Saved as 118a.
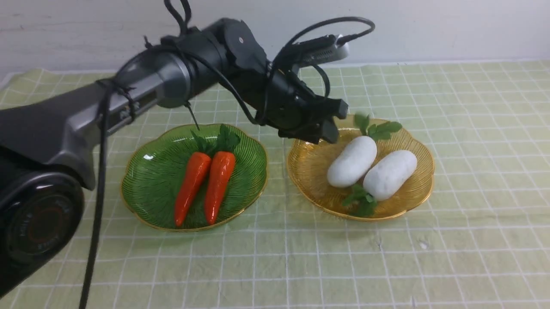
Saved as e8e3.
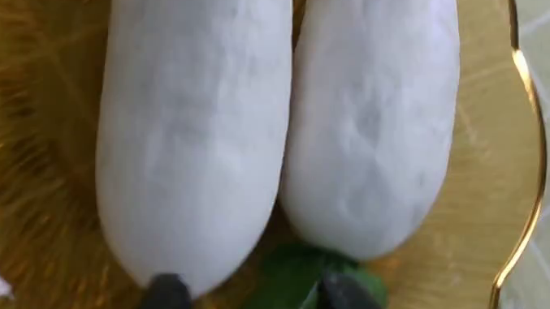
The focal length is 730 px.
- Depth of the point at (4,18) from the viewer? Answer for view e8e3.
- ~221 mm.
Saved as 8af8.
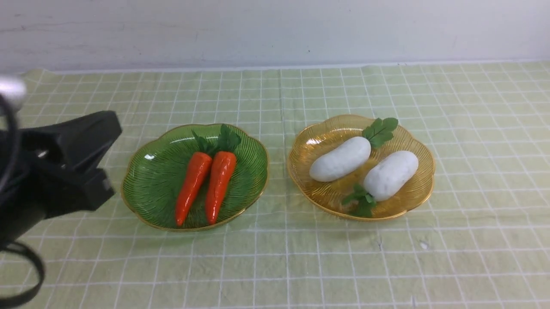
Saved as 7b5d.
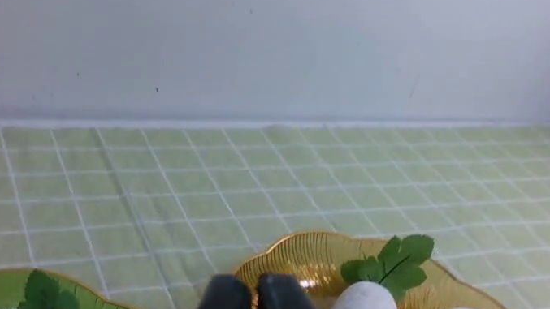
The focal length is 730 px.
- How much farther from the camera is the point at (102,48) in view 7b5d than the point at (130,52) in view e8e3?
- 542 mm.
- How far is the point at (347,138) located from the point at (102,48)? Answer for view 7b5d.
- ~315 mm.
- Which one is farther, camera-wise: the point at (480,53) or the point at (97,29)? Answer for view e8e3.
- The point at (480,53).
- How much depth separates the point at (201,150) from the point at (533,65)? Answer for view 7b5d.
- ~249 mm.
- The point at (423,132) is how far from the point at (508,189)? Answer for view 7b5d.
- ~132 mm.
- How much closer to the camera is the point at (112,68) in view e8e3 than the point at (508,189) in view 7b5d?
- 687 mm.
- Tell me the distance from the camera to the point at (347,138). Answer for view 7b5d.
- ~890 mm.
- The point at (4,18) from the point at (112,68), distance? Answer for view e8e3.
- ~45 mm.
